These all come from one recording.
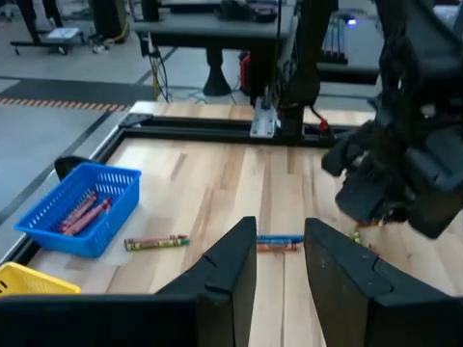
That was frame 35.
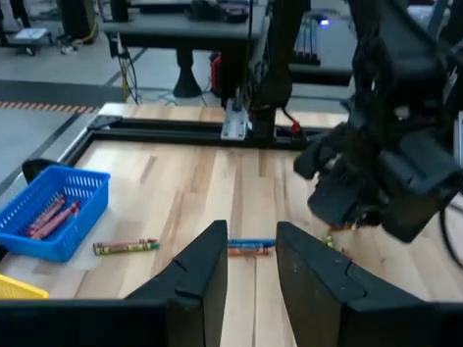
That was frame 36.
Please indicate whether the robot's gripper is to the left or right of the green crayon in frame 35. right
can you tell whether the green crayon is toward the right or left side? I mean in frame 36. left
